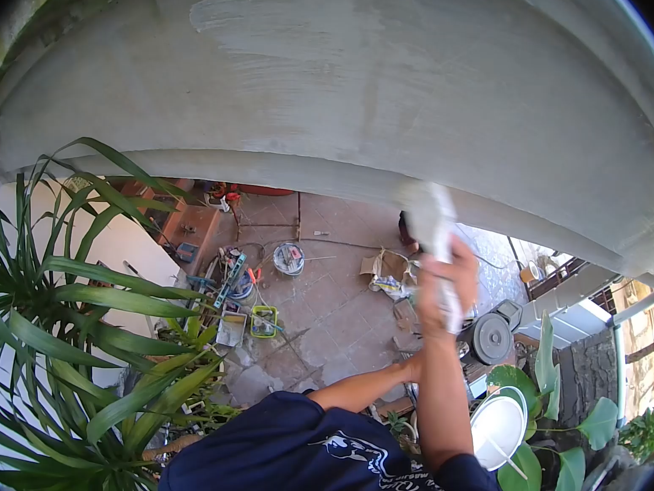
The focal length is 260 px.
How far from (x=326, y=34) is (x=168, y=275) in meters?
2.431

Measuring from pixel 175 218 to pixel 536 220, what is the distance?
3.072 m

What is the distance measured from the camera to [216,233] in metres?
2.776

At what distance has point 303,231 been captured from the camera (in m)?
2.900

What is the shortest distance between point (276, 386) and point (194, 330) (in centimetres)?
101.7

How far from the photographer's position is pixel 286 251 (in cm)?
242.0

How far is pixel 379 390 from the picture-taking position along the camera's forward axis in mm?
434

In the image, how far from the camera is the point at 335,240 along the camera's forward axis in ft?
9.681

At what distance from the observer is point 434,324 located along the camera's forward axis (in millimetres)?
284

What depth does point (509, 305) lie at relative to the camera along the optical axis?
5.776 feet

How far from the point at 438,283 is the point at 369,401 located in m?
0.300

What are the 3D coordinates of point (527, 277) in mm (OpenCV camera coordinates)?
(2847, 420, 2827)

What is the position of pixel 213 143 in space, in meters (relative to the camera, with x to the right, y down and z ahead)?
(-0.139, -0.126, 0.280)

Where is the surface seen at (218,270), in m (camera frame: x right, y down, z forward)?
(-1.104, 0.254, 2.483)

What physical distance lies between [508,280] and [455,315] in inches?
135.84

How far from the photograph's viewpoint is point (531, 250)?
322.9 cm

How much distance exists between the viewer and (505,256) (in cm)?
304.0

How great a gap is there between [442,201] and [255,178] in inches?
10.01
